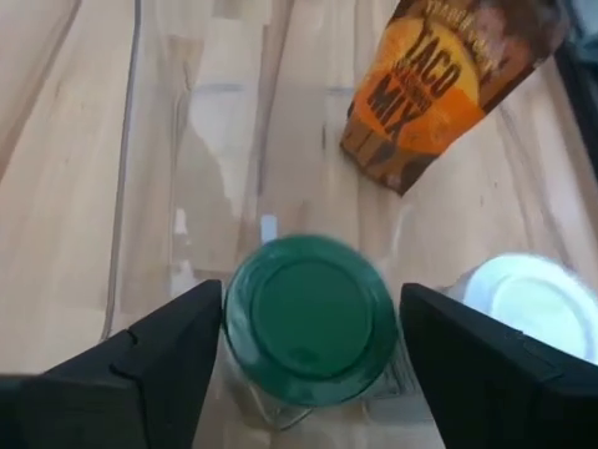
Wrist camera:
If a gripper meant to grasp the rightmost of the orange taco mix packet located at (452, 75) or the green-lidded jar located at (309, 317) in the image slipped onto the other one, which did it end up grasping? the green-lidded jar
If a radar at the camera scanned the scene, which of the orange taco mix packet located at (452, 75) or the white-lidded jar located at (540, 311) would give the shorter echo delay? the white-lidded jar
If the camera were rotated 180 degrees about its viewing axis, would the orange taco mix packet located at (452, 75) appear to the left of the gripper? yes
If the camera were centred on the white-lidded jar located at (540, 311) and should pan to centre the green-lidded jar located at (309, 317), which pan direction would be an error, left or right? right
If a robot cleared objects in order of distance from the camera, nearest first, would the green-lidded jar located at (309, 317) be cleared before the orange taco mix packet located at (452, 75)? yes
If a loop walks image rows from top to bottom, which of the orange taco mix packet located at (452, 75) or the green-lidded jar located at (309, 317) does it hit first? the orange taco mix packet
